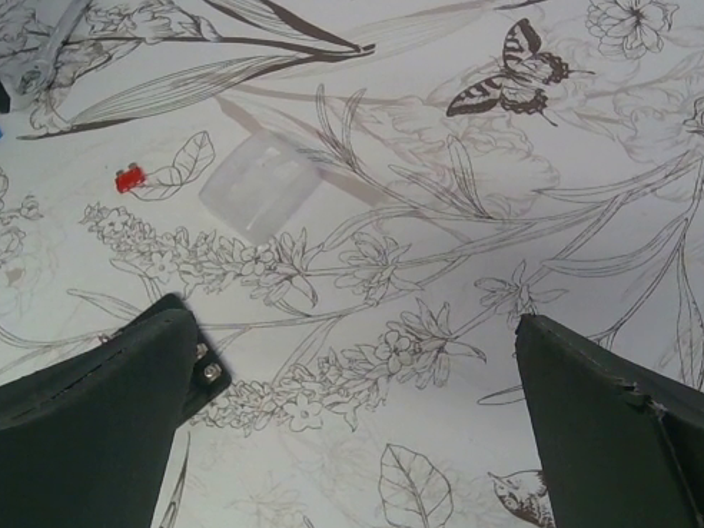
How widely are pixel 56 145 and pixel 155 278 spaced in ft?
0.495

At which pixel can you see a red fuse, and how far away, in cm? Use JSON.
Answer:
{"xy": [128, 178], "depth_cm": 38.0}

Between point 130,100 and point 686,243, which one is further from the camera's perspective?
point 130,100

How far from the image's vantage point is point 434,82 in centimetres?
36.2

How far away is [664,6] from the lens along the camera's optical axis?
34.9 centimetres

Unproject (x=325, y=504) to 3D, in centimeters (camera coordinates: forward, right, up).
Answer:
(27.1, -1.3, -11.6)

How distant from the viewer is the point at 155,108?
406 millimetres

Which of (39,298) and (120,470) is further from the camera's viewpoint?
(39,298)

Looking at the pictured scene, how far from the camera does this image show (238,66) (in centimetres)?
40.6

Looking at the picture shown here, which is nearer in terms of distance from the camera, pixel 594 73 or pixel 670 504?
pixel 670 504

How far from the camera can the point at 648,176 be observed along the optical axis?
30.4 centimetres

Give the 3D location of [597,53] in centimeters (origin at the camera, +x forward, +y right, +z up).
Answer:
(34.5, 15.4, 13.2)

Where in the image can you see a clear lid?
[256, 185]

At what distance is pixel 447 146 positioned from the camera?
1.115ft

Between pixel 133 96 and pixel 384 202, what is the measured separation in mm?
217

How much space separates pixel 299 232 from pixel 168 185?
0.337 feet

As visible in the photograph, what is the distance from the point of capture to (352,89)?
374 millimetres

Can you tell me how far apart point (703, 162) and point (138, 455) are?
0.316 meters

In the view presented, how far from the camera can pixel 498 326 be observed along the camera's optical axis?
0.288 meters
